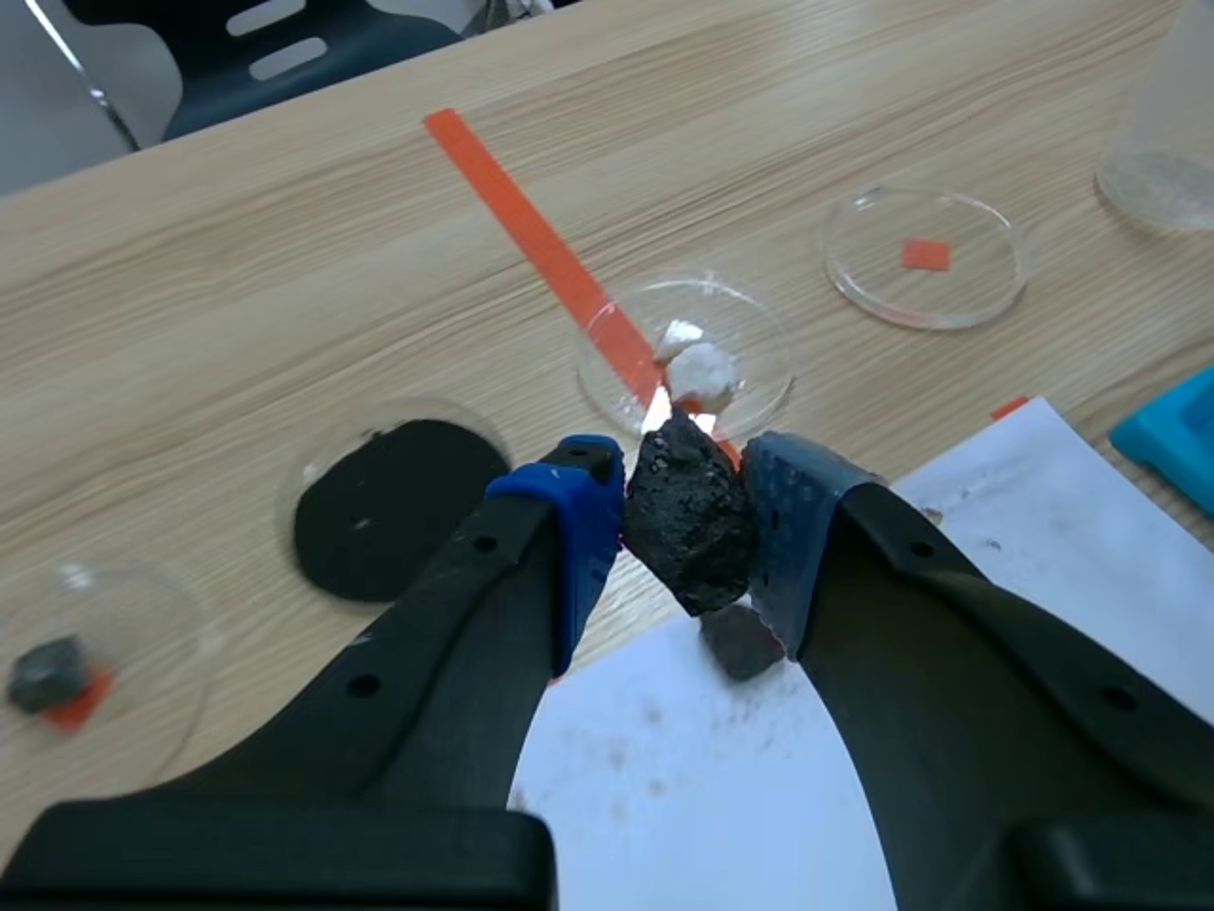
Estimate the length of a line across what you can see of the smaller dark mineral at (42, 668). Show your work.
Physical size ≈ 1.9 cm
Edges: (36, 647), (55, 705)
Apparent size = √((55 − 36)² + (705 − 647)²) = 61 px
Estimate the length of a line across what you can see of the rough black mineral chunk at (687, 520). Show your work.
Physical size ≈ 2.3 cm
Edges: (643, 560), (737, 475)
Apparent size = √((737 − 643)² + (560 − 475)²) = 127 px
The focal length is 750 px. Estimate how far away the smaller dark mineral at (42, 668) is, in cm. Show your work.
Depth = focal length × physical size / apparent size = 750 × 1.9 / 61 = 23.4 cm
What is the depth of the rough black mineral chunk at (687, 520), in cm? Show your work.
Depth = focal length × physical size / apparent size = 750 × 2.3 / 127 = 13.6 cm
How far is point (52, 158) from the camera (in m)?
0.912
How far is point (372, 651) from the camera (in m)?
0.079
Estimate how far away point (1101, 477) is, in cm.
27.7
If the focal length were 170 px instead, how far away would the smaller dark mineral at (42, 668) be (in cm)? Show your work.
Depth = focal length × physical size / apparent size = 170 × 1.9 / 61 = 5.3 cm
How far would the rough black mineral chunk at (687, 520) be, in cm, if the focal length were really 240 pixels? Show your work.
Depth = focal length × physical size / apparent size = 240 × 2.3 / 127 = 4.3 cm
